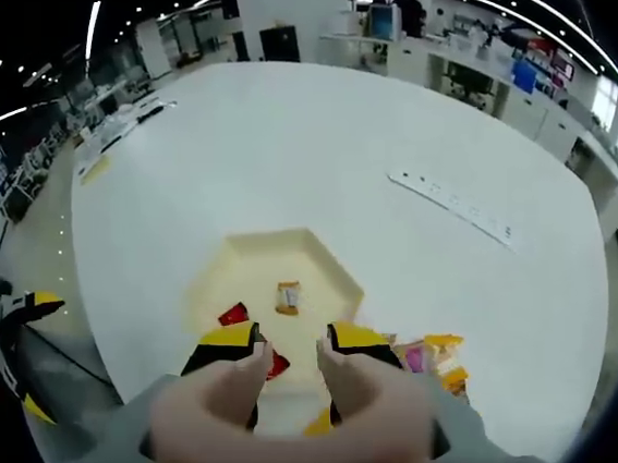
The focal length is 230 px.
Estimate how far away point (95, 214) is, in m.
0.446
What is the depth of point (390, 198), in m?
0.351
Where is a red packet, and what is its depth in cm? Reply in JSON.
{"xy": [234, 316], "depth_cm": 25.1}
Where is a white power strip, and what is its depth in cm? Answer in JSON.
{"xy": [451, 206], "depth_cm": 32.4}
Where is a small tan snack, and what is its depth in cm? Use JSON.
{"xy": [287, 296], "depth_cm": 26.0}
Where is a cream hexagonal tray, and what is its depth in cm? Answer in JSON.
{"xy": [264, 253], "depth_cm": 31.1}
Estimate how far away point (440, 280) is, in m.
0.256
